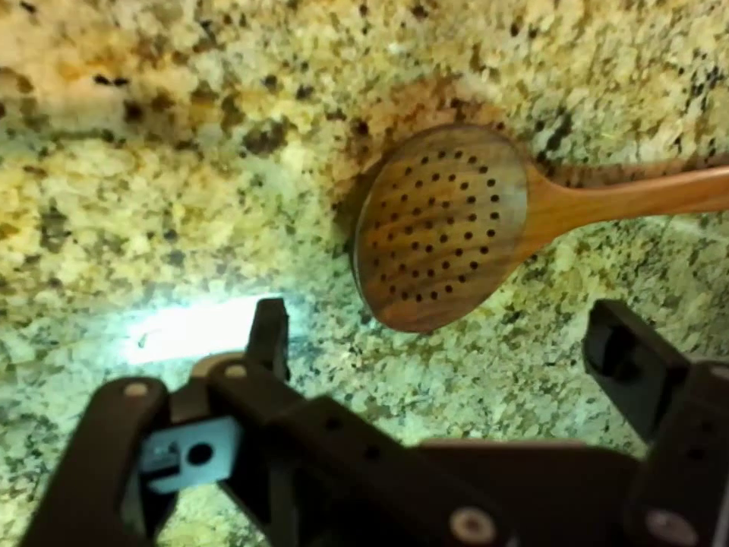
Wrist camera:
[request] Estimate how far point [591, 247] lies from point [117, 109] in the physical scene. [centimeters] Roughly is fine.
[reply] About 22 cm
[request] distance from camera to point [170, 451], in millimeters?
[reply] About 102 mm
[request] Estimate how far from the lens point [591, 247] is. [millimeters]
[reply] About 275 mm
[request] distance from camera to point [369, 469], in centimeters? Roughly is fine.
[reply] About 8 cm
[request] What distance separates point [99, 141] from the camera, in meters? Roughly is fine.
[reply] About 0.16 m
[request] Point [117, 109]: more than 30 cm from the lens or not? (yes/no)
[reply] No
